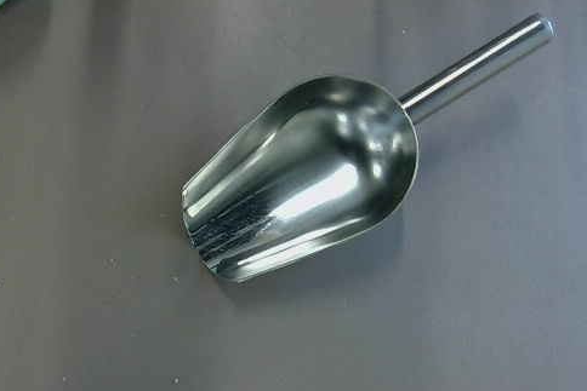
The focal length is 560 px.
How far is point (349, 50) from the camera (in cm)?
37.4
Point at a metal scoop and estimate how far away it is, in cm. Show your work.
Location: (323, 165)
Endpoints: (345, 78), (402, 199)
Span in pixels = √((402 - 345)² + (199 - 78)²) = 134 px
Physical span ≈ 7.9 cm
Distance = focal length × physical span / span in pixels = 560 × 7.9 / 134 = 33.0 cm
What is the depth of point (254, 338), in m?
0.35
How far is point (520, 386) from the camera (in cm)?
33.3
